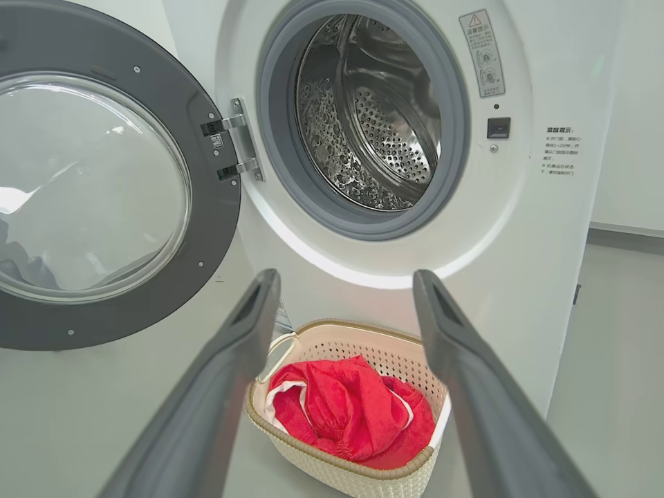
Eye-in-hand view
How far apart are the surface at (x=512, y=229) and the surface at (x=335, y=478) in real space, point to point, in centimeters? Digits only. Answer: 40.9
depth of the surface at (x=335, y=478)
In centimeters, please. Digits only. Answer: 45.4
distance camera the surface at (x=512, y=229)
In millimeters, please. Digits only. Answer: 396
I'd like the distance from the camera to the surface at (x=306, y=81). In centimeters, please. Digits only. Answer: 56.1
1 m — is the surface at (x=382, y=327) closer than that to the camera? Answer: yes
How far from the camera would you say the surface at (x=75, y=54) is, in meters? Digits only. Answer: 0.420
